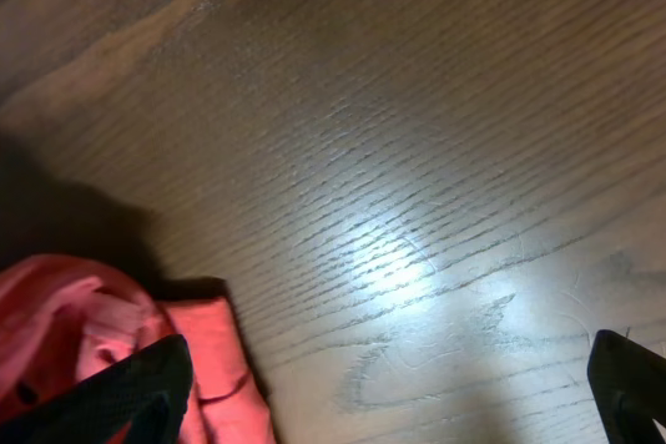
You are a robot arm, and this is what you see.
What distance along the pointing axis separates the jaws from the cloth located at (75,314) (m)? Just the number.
0.083
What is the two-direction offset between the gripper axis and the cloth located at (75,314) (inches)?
5.9 left and 2.0 down
